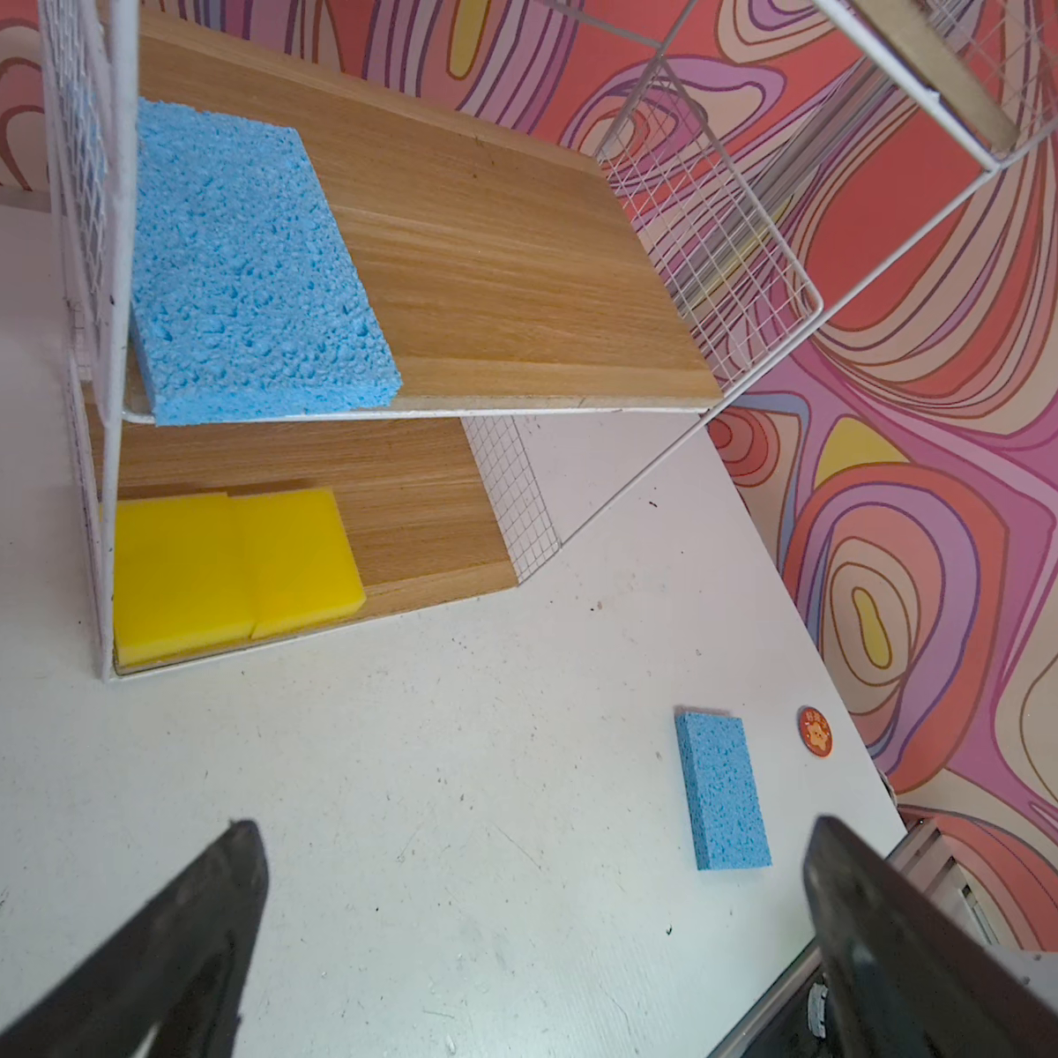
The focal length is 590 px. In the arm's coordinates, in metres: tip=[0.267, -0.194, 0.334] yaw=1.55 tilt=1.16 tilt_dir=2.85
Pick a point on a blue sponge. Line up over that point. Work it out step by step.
Blue sponge: pixel (257, 324)
Spot straight below the gripper: (212, 938)
Gap right in the picture ≈ -0.066 m (as if seen from straight overhead; perspective puts the point's pixel right of the landing spot)
Gap up in the picture ≈ 0.144 m
Picture right, in the arm's axes = (cos(yaw), sin(yaw)) = (cos(1.55), sin(1.55)) = (0.021, 1.000)
Picture up, in the arm's axes = (-sin(yaw), cos(yaw)) = (-1.000, 0.021)
Move = gap right × picture right + gap up × picture up = -0.066 × (0.021, 1.000) + 0.144 × (-1.000, 0.021) = (-0.145, -0.063) m
Goal = tip + move = (0.267, -0.194) + (-0.145, -0.063) = (0.122, -0.257) m
Length of the move = √((-0.145)² + (-0.063)²) = 0.158 m
Lined up before the move (within 0.02 m)? 0.158 ≥ 0.02, so no
